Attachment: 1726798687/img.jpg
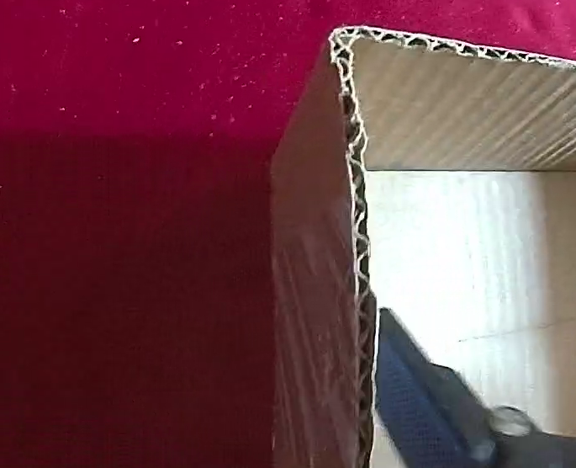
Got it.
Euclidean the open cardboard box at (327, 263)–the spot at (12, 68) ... 13.2 centimeters
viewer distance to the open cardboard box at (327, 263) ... 10.7 centimeters
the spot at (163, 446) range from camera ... 13.8 centimeters
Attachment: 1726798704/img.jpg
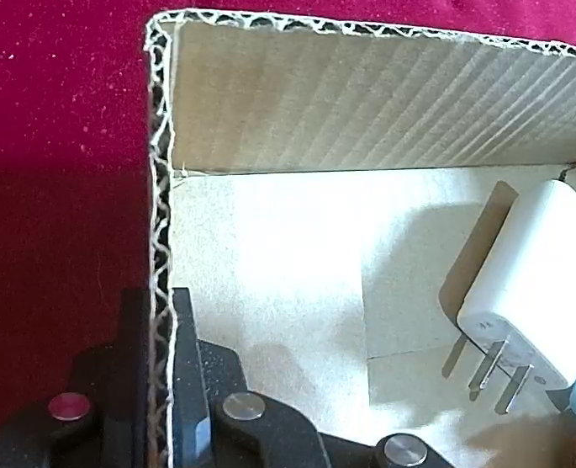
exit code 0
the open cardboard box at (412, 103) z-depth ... 14.2 centimeters
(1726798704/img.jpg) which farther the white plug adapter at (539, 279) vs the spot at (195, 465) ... the white plug adapter at (539, 279)
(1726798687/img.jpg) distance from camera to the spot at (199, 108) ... 16.5 centimeters
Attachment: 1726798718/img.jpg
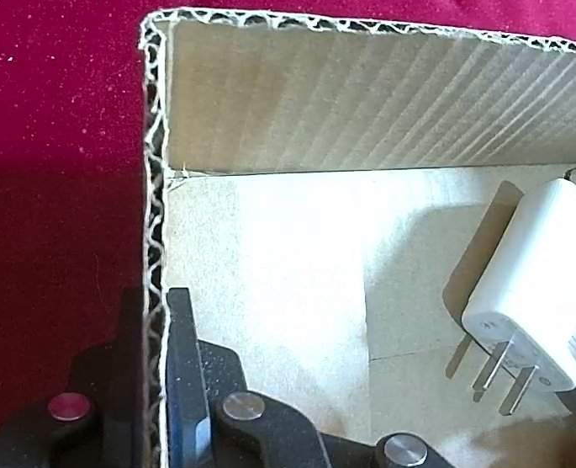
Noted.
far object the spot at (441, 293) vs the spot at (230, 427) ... the spot at (441, 293)
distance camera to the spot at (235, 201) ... 17.0 centimeters
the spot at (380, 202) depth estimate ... 17.6 centimeters
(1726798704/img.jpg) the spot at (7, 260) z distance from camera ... 16.9 centimeters
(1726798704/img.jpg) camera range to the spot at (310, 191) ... 17.5 centimeters
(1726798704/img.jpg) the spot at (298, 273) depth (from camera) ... 16.8 centimeters
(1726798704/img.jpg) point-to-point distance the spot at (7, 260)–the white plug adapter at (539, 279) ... 18.5 centimeters
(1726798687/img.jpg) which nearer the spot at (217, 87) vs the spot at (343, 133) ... the spot at (343, 133)
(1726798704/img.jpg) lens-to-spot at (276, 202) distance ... 17.2 centimeters
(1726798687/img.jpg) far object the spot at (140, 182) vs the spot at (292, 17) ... the spot at (292, 17)
